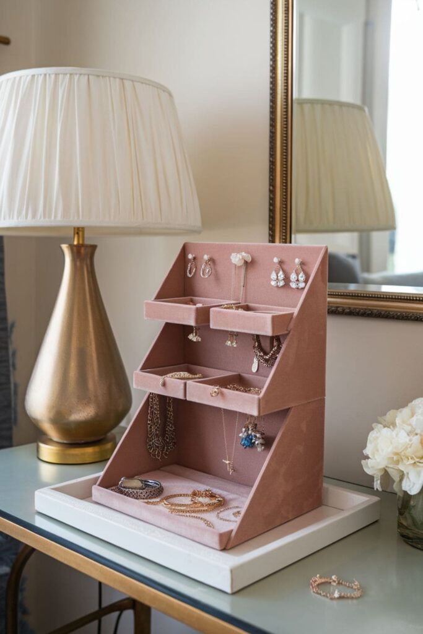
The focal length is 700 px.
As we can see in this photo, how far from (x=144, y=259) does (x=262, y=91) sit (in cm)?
44

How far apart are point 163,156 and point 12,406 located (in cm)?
82

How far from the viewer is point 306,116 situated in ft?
3.73

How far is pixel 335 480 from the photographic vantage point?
112 cm

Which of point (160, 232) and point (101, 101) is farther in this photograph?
point (160, 232)

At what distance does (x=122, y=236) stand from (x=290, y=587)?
842mm

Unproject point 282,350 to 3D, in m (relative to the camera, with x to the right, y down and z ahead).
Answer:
(0.09, 0.04, 0.87)

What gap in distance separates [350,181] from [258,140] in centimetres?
22

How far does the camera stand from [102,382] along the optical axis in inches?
47.1

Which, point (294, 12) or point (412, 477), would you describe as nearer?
point (412, 477)

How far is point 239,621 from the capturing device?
0.71m

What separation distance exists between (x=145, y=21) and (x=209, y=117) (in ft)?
0.89

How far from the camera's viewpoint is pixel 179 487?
3.33ft

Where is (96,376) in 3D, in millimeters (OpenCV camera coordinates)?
(-195, 101, 1191)

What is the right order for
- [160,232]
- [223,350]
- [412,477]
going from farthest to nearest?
[160,232]
[223,350]
[412,477]

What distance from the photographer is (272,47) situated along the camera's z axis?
3.83 ft

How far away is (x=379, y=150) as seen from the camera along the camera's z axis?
105 centimetres

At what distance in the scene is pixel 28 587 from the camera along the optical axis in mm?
1703

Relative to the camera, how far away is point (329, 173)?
43.4 inches

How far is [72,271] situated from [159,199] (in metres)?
0.23

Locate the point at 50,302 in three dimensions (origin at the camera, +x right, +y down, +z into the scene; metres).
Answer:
(-0.39, -0.04, 1.69)

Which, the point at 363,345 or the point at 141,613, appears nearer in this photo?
the point at 363,345

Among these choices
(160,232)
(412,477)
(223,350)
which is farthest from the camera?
(160,232)
